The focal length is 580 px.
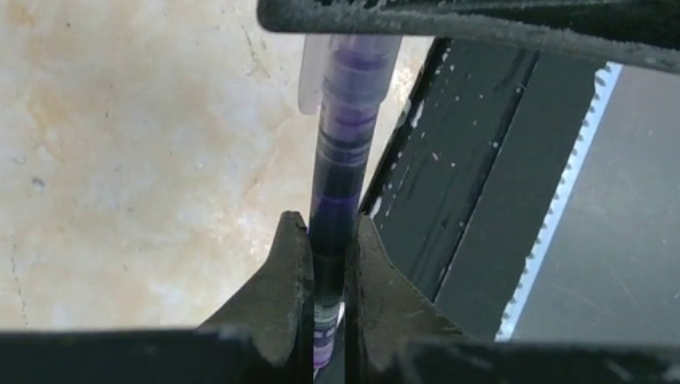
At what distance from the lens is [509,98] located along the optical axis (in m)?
0.373

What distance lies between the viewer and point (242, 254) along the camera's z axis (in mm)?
327

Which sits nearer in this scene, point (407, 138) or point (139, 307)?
point (139, 307)

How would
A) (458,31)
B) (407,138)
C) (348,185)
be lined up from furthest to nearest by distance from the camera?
(407,138), (348,185), (458,31)

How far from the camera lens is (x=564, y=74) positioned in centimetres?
38.3

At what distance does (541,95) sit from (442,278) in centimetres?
13.7

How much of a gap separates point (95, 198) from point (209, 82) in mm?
85

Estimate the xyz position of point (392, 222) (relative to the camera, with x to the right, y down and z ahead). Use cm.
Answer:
(3.2, 1.8, 35.3)

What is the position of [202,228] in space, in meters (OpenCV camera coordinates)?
(-0.075, 0.019, 0.318)

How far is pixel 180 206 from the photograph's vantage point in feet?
1.025

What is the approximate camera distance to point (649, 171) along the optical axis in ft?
1.376

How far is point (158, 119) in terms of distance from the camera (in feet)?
0.998

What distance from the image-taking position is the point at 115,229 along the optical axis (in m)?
0.302

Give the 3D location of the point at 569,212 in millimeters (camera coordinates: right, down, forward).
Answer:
(156, 13, 397)

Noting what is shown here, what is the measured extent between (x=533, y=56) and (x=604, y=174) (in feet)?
0.328

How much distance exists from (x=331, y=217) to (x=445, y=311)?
0.267m

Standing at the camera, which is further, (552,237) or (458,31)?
(552,237)

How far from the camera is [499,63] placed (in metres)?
0.369

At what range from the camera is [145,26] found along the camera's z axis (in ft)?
0.974

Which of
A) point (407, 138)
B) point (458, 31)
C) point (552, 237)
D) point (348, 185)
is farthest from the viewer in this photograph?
point (552, 237)

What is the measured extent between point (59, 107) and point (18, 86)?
21 mm

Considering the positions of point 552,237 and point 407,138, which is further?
point 552,237

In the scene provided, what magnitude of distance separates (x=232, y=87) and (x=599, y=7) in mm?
257
